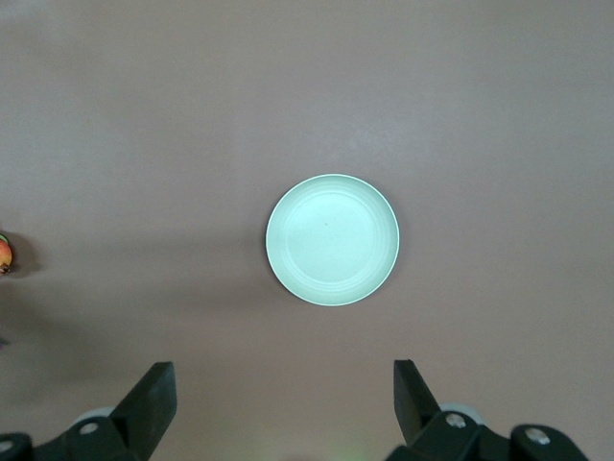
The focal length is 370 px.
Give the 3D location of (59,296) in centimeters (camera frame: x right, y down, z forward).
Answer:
(-44.5, 11.4, 65.4)

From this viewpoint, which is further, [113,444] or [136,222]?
[136,222]

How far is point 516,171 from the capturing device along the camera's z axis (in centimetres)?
63.2

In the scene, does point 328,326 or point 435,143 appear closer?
point 435,143

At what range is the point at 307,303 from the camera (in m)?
0.660

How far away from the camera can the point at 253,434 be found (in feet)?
2.284

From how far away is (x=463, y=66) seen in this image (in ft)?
1.994

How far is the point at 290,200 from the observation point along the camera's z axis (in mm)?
623

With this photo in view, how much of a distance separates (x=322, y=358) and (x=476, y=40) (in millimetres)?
602

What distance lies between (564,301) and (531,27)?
47.4 cm

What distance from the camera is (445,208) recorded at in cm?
64.0

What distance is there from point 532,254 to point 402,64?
0.401 m

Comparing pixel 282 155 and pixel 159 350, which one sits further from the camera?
pixel 159 350

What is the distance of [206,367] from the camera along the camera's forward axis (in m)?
0.676

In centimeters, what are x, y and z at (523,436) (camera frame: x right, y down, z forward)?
(5.6, 5.3, 9.6)

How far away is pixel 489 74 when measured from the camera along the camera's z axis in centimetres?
61.0

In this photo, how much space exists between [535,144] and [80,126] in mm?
768
